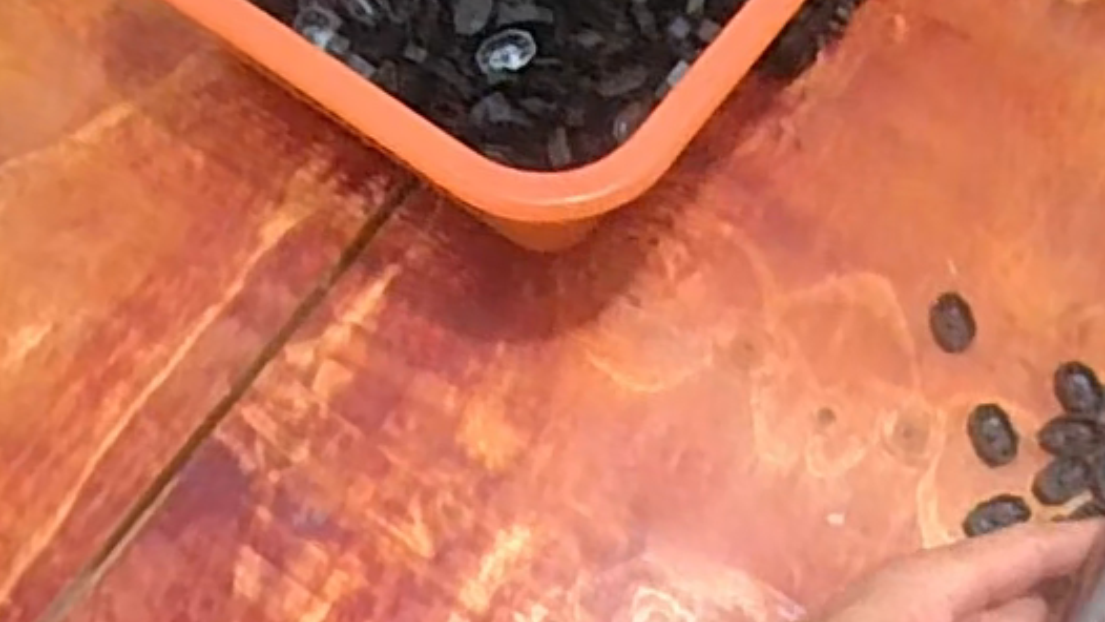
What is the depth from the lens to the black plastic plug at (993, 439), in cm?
43.0
